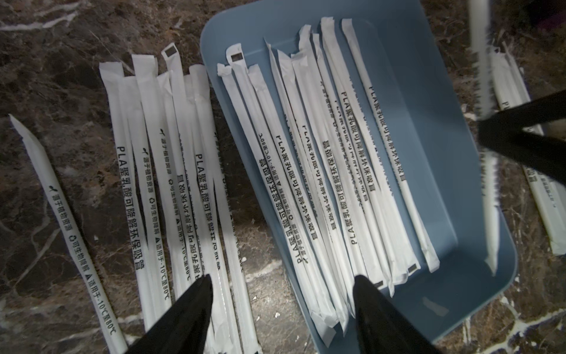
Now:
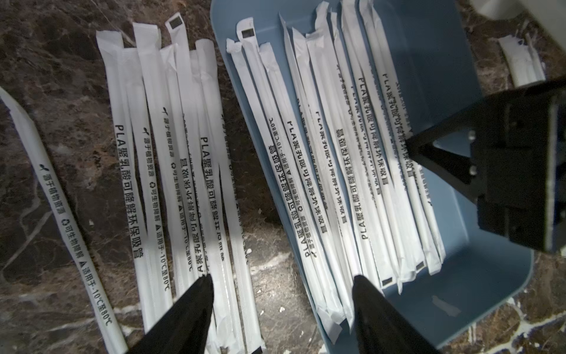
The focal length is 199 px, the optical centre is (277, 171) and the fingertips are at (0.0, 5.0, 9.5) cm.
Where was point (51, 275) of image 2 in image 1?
[60, 288]
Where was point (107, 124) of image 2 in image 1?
[110, 146]
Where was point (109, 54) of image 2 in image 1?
[111, 83]
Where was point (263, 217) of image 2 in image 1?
[256, 226]
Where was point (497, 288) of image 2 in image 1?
[487, 286]
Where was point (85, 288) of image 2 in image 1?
[91, 299]
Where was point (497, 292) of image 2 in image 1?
[487, 289]
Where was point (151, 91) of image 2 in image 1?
[149, 115]
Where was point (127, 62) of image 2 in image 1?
[127, 89]
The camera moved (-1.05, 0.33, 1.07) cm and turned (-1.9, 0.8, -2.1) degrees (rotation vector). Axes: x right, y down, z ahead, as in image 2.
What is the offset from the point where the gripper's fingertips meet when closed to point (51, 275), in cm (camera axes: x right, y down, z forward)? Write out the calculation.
Same point in image 1: (60, 288)
Lens distortion: small
With the camera's turn undone = (60, 288) rotated by (1.9, -0.8, 2.1) degrees = (54, 273)
Parallax in x = 54 - 51 = 3 px, too small to triangulate
Depth: about 13.7 cm
Right of the camera: about -15.7 cm
Down from the camera: about 6.7 cm
From the fingertips = (right, down, depth) - fingertips = (-15.7, 6.7, 13.7) - (0.0, 5.0, 9.5) = (-15.7, 1.7, 4.2) cm
Between the fingers? no
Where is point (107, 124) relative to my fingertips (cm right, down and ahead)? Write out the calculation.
Same point in image 1: (110, 146)
Lens distortion: small
With the camera's turn undone = (110, 146) rotated by (1.9, -0.8, 2.1) degrees = (105, 133)
Parallax in y = 133 - 124 = 9 px, too small to triangulate
Depth: about 14.6 cm
Right of the camera: about -12.6 cm
Down from the camera: about -3.3 cm
From the fingertips = (right, down, depth) - fingertips = (-12.6, -3.3, 14.6) - (0.0, 5.0, 9.5) = (-12.6, -8.3, 5.1) cm
Between the fingers? no
